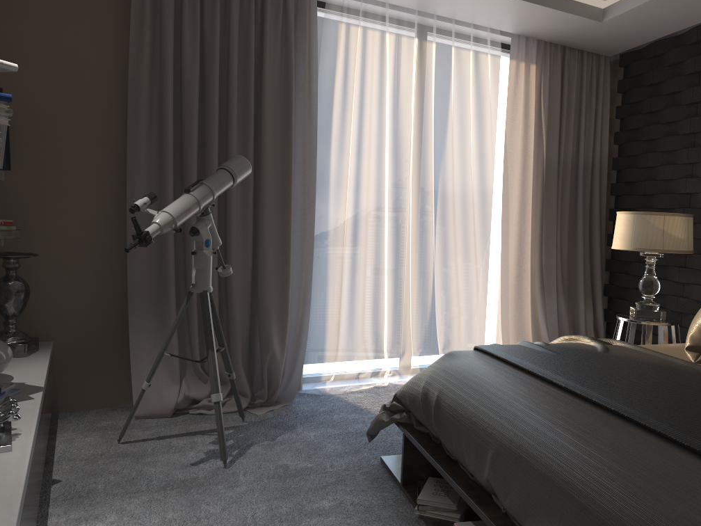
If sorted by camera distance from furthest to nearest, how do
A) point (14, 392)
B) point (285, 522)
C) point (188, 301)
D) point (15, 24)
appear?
point (15, 24) → point (188, 301) → point (14, 392) → point (285, 522)

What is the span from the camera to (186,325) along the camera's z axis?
3.58 meters

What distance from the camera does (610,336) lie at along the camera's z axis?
4.61m

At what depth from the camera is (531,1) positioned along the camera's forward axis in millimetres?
3670

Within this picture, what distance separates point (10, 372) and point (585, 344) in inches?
97.1

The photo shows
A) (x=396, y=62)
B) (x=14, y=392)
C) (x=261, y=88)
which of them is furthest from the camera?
(x=396, y=62)

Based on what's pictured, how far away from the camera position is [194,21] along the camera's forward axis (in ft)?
11.3

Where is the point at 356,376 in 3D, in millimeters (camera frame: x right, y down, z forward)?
(42, 757, 4103)

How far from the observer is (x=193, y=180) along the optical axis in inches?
137

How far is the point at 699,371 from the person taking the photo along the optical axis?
204 cm

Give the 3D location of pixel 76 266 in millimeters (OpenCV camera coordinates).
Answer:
(-1452, 16, 3449)

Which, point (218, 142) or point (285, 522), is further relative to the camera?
point (218, 142)

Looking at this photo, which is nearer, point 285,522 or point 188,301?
point 285,522

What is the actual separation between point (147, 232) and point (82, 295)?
1.07 m

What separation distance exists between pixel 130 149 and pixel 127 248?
1031 millimetres

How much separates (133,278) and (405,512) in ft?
6.42

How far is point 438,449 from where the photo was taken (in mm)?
2300

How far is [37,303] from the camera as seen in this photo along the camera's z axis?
3.40 m

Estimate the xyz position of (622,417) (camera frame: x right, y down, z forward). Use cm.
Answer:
(76, 44, 165)

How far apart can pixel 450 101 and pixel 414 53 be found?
15.9 inches

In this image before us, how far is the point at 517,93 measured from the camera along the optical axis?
4.33 metres

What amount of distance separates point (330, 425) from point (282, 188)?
4.53ft

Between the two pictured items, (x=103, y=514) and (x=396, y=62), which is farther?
(x=396, y=62)
